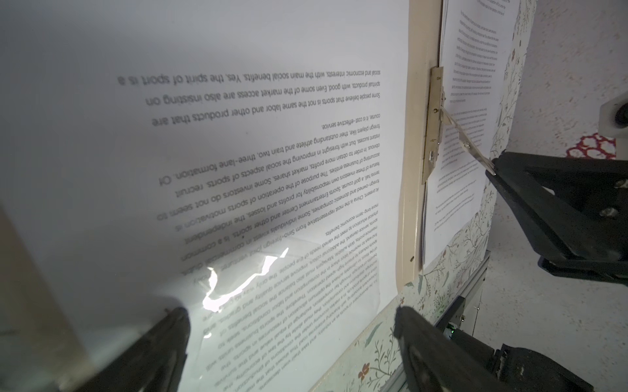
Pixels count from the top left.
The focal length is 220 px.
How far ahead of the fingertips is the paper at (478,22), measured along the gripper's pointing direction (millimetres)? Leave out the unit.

226

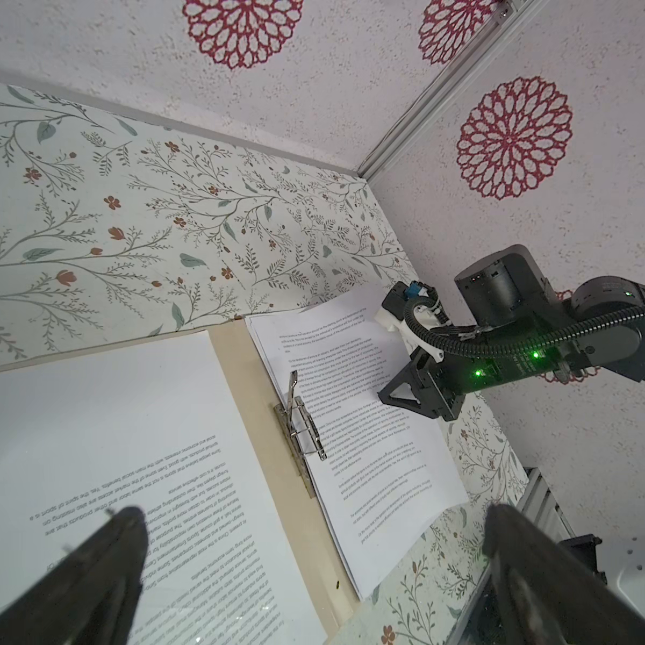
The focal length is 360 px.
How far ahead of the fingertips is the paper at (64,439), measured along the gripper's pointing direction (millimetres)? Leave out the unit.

150

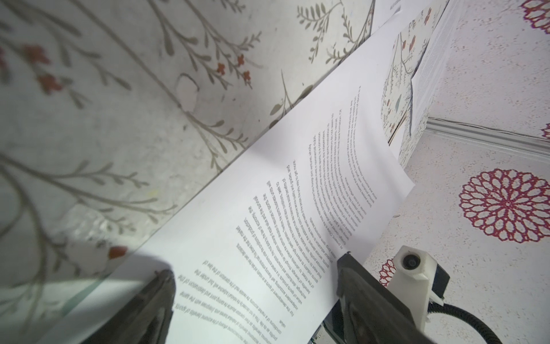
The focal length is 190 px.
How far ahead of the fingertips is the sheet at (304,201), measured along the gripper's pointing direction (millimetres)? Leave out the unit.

70

